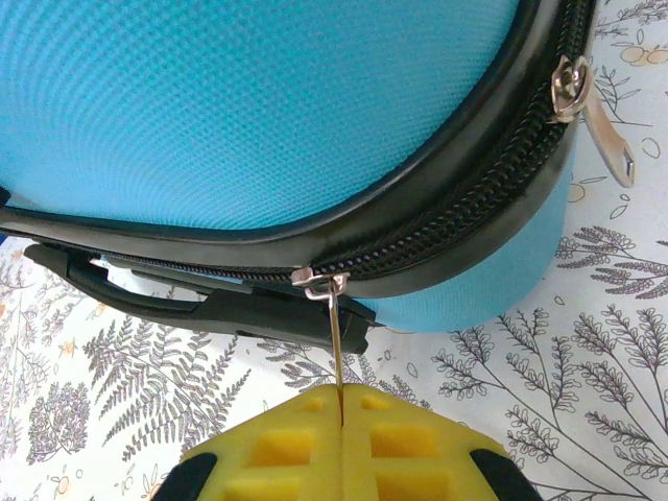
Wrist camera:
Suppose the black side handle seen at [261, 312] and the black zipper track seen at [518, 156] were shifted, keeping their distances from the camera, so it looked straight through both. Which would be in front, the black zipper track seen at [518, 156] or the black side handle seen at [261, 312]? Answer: the black zipper track
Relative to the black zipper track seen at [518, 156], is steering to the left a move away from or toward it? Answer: away from
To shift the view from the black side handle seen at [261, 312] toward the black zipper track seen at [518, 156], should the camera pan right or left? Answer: right
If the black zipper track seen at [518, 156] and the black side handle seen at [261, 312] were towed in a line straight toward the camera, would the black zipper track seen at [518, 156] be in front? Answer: yes
